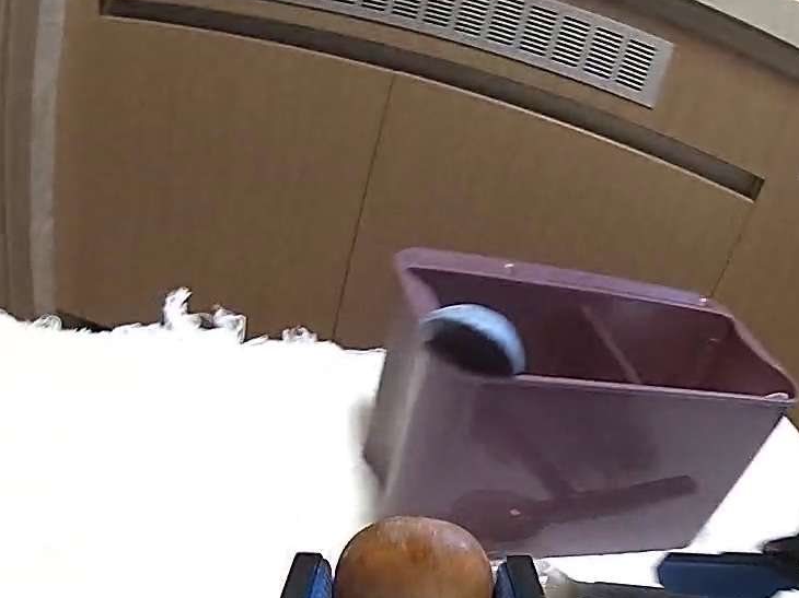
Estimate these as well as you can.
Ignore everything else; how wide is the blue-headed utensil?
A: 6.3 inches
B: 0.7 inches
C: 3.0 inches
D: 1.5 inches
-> D
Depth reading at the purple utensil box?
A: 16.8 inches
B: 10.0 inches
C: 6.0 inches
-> B
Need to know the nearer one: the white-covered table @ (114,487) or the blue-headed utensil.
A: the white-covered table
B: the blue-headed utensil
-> B
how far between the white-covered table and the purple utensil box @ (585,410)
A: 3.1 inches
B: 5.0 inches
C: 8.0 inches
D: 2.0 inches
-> C
